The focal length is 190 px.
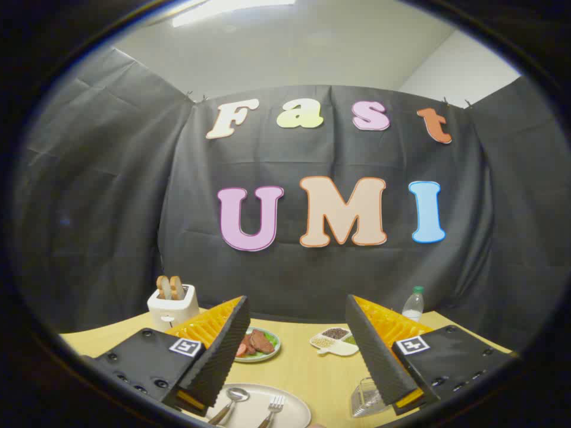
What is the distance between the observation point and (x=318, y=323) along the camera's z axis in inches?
25.07

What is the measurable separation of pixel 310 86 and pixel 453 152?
2.786 feet

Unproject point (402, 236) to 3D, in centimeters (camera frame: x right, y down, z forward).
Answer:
(45.2, 9.6, 65.7)

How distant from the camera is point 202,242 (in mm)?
811

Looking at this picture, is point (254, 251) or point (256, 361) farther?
point (254, 251)

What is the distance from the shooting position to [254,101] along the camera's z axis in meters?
0.899

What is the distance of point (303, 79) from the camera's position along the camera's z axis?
1221 mm

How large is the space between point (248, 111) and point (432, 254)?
1.158 m

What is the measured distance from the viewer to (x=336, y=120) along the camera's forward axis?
2.613 feet

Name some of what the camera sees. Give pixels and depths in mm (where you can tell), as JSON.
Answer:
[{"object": "white toaster", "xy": [173, 305], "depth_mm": 387}, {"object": "clear bottle", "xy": [414, 304]}, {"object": "wire cutlery holder", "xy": [367, 399]}, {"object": "spoon", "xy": [230, 400]}, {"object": "white plate", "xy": [289, 409]}, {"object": "white divided dish", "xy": [336, 342], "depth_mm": 440}]

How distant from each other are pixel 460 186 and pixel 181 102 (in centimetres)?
169.6

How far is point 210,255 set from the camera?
2.612ft

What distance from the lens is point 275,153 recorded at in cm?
80.6

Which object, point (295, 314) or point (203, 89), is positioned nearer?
point (295, 314)

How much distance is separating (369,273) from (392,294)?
153mm

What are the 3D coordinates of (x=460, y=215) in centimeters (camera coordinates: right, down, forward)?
(76.8, -0.4, 60.3)

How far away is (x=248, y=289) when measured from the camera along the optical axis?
2.445 ft
